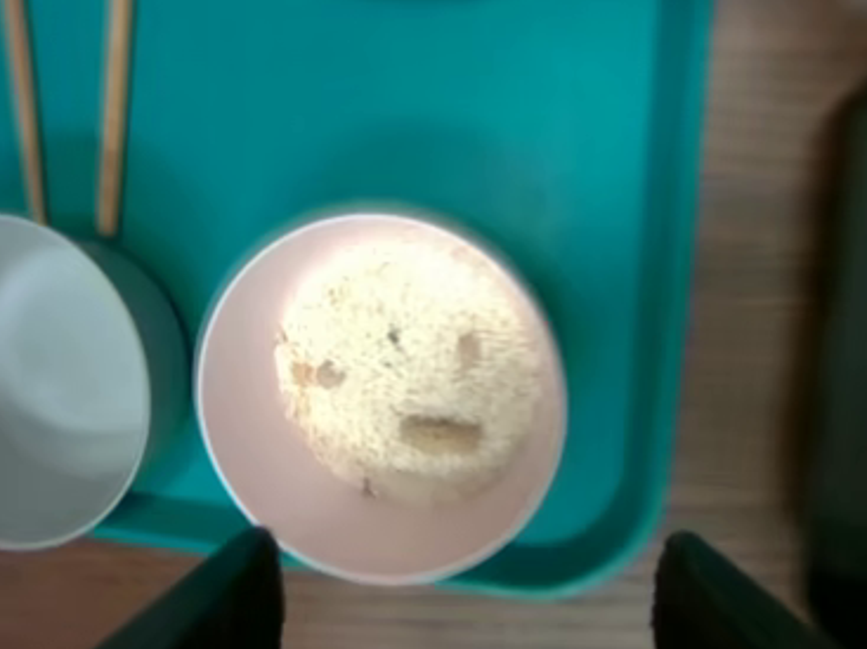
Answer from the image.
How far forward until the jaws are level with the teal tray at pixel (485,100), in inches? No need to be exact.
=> ~8 inches
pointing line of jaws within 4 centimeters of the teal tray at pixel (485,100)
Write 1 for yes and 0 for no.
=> 1
